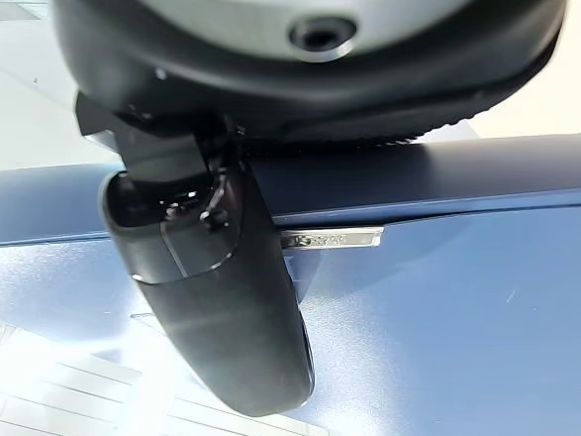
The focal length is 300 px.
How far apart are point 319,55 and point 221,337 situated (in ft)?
0.22

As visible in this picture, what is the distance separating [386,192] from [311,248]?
0.095 ft

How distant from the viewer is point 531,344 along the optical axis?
0.422ft

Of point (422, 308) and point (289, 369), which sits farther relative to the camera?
point (422, 308)

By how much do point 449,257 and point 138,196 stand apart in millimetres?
97

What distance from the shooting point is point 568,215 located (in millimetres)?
91

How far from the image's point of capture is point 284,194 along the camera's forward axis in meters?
0.09

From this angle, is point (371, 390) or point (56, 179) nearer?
point (56, 179)

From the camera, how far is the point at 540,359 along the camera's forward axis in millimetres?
134

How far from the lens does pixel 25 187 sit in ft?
0.35

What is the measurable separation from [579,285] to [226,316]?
0.406 ft

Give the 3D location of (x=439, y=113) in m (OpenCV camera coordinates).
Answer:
(0.033, -0.023, 0.068)

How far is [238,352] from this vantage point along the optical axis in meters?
0.08

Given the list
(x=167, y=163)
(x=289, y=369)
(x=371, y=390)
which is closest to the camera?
(x=167, y=163)

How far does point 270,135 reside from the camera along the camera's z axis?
0.238 ft

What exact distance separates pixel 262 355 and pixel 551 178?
98 millimetres

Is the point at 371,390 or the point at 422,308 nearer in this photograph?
the point at 422,308

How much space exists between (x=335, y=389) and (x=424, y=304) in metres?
0.08

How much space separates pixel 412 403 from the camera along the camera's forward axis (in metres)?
0.17

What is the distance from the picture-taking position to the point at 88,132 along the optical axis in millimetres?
64

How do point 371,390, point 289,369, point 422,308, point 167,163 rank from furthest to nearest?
point 371,390 > point 422,308 > point 289,369 > point 167,163

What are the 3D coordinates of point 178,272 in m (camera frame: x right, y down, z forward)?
(-0.025, 0.012, 0.063)

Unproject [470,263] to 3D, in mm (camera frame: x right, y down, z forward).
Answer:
(62, 16, 104)
